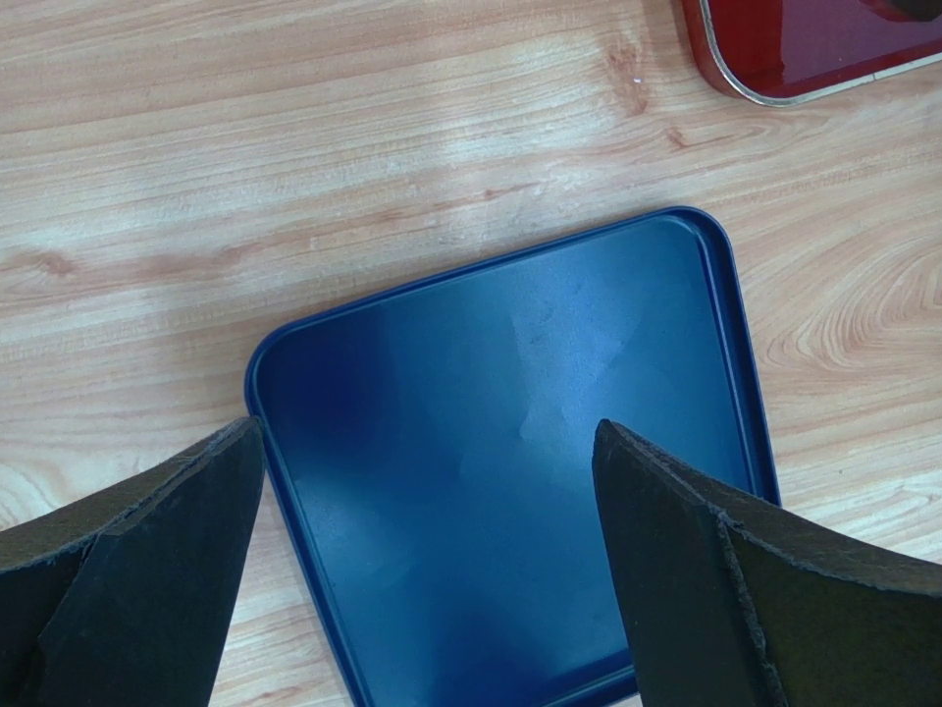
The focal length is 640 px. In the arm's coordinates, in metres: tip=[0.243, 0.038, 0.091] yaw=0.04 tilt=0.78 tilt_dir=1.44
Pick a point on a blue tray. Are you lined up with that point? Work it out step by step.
Blue tray: at (433, 394)
Going straight down, the gripper lands at: (391, 386)
Error right in the picture ≈ 0.016 m
Error up in the picture ≈ -0.004 m
Picture right, in the arm's axes = (cos(yaw), sin(yaw)) = (cos(0.04), sin(0.04)) = (0.999, 0.040)
Picture up, in the arm's axes = (-sin(yaw), cos(yaw)) = (-0.040, 0.999)
Move = error right × picture right + error up × picture up = 0.016 × (0.999, 0.040) + (-0.004) × (-0.040, 0.999) = (0.016, -0.003) m
Goal = tip + move = (0.243, 0.038) + (0.016, -0.003) = (0.259, 0.035) m
Length of the move = √(0.016² + (-0.003)²) = 0.016 m
Lined up (within 0.02 m)? 0.016 < 0.02, so yes
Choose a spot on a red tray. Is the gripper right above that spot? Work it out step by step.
Red tray: at (781, 50)
Going straight down, the gripper lands at: (391, 386)
Error right in the picture ≈ 0.148 m
Error up in the picture ≈ 0.127 m
Picture right, in the arm's axes = (cos(yaw), sin(yaw)) = (cos(0.04), sin(0.04)) = (0.999, 0.040)
Picture up, in the arm's axes = (-sin(yaw), cos(yaw)) = (-0.040, 0.999)
Move = error right × picture right + error up × picture up = 0.148 × (0.999, 0.040) + 0.127 × (-0.040, 0.999) = (0.143, 0.133) m
Goal = tip + move = (0.243, 0.038) + (0.143, 0.133) = (0.386, 0.171) m
Length of the move = √(0.143² + 0.133²) = 0.195 m
Lined up (within 0.02 m)? 0.195 ≥ 0.02, so no
